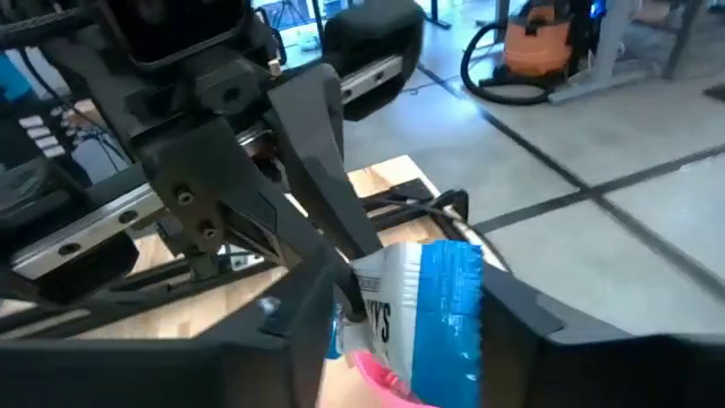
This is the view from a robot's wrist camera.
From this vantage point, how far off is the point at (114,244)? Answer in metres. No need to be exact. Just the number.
0.15

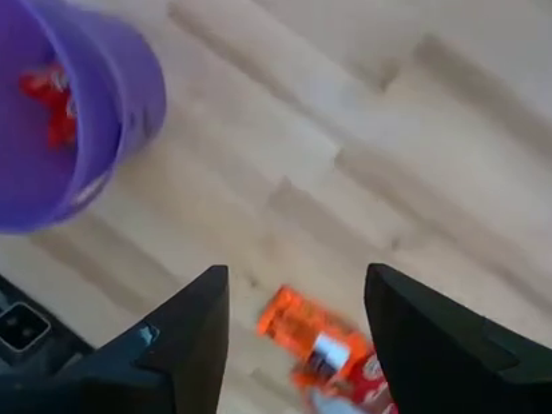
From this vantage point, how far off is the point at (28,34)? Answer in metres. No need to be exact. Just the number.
0.30

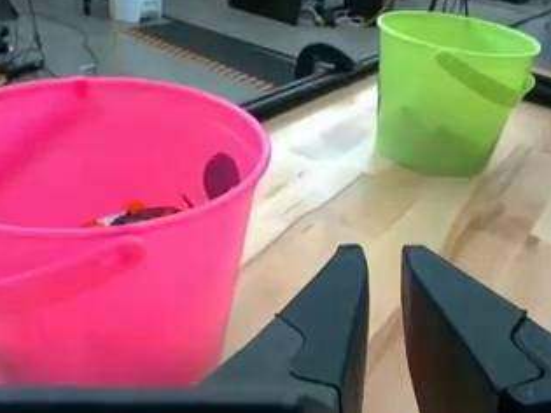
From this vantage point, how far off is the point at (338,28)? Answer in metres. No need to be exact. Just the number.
4.37

